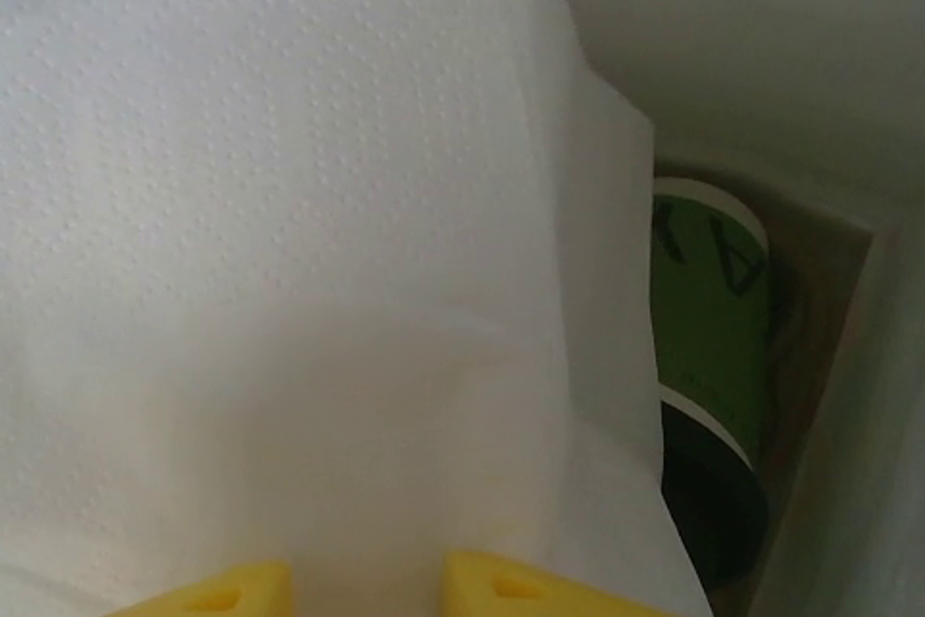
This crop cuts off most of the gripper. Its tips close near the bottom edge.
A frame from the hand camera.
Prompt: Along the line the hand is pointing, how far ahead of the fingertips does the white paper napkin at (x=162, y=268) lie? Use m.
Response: 0.009

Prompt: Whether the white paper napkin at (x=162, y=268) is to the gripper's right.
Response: No.

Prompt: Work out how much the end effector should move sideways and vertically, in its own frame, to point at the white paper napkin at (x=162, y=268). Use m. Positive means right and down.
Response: [-0.023, -0.040]

